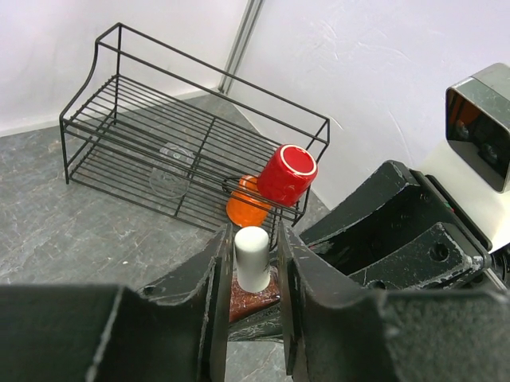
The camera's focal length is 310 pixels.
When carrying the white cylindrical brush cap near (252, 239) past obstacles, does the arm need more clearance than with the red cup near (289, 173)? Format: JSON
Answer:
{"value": "no"}
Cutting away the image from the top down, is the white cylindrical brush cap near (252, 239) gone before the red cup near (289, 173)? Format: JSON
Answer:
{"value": "no"}
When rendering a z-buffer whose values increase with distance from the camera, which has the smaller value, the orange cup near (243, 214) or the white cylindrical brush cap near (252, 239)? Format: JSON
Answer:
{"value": "the white cylindrical brush cap"}
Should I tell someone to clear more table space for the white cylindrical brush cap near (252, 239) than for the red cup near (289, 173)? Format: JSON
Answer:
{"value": "no"}
